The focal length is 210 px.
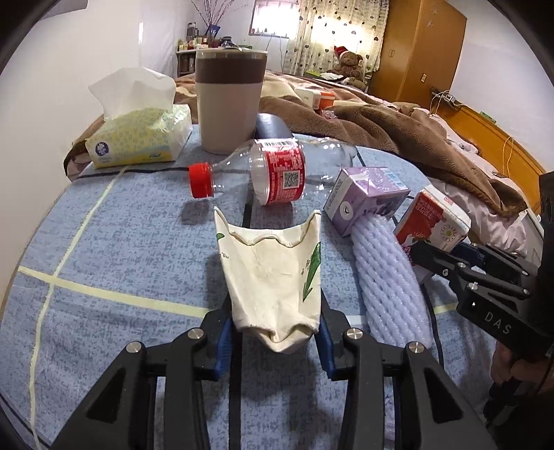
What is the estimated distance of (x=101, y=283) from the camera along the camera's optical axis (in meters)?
0.118

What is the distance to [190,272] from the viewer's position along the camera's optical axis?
0.140m

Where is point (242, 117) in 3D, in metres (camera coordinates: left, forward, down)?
(0.037, 0.221, -0.143)

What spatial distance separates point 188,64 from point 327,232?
2413mm

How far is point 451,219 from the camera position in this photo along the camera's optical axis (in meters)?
0.115

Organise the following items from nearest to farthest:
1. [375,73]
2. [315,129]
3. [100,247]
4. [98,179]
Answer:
1. [100,247]
2. [98,179]
3. [315,129]
4. [375,73]

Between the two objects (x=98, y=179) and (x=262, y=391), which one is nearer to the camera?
(x=262, y=391)

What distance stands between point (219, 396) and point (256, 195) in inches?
6.17

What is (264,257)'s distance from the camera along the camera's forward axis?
4.64 inches

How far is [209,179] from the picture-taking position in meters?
0.158

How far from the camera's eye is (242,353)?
111 mm

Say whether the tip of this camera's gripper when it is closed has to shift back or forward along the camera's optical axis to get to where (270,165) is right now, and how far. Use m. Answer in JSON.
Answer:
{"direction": "forward", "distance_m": 0.024}

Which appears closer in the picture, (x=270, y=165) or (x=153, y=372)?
(x=153, y=372)

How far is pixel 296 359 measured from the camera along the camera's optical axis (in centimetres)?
11.3

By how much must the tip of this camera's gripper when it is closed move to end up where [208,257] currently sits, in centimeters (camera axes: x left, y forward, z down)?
(4.7, 2.0, -2.2)

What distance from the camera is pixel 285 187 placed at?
16.7 centimetres

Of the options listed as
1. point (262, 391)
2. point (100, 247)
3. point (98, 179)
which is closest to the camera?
point (262, 391)

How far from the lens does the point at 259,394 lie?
0.096 meters

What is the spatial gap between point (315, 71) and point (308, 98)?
1.915 meters

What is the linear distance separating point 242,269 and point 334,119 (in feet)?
1.756

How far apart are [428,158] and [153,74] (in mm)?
699

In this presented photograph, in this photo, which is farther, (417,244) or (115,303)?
(417,244)

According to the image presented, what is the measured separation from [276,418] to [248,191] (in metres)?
0.190

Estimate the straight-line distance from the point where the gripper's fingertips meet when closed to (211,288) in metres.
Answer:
0.042

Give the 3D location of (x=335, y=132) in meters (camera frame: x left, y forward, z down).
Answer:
(-0.148, 0.456, -0.258)

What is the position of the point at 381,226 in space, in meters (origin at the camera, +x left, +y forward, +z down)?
(-0.086, 0.156, -0.010)

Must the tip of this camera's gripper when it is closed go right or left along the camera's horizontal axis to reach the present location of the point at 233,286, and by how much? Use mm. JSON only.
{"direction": "left", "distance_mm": 19}
